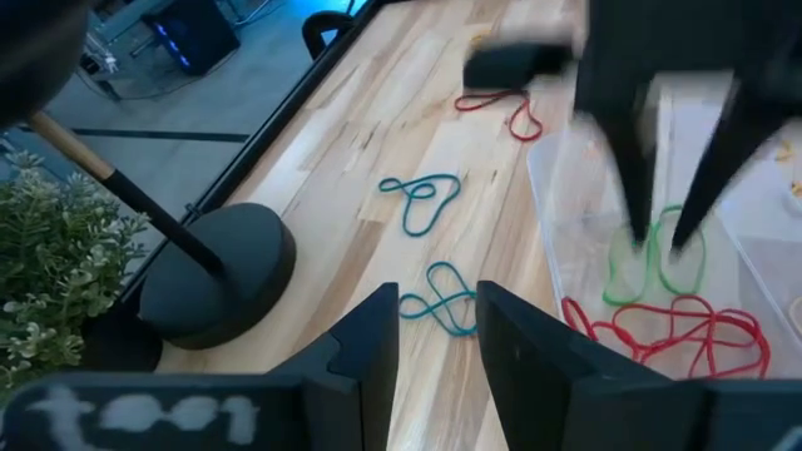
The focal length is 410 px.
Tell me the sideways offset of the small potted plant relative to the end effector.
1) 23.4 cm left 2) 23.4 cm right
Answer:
1
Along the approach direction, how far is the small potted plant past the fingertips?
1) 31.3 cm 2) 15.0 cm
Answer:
2
